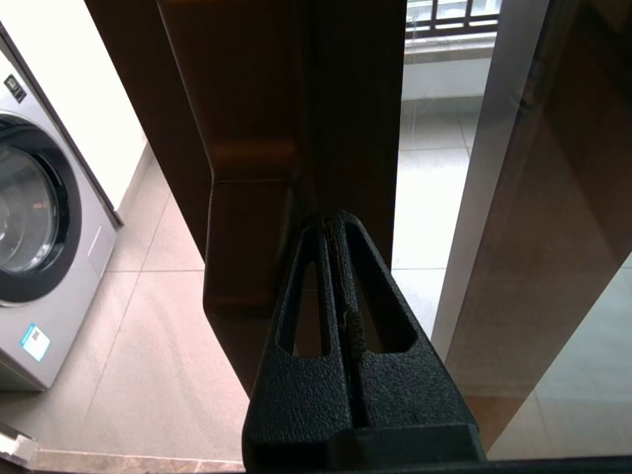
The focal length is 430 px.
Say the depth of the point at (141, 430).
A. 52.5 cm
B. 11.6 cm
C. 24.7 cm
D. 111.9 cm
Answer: D
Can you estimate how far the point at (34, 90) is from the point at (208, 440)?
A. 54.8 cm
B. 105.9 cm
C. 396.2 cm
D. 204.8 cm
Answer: B
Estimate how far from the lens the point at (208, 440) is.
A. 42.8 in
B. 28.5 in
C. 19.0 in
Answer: A
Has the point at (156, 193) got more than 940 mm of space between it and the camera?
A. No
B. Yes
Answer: B
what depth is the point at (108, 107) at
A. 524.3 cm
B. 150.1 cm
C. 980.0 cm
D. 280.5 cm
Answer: B
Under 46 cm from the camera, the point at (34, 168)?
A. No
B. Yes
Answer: A
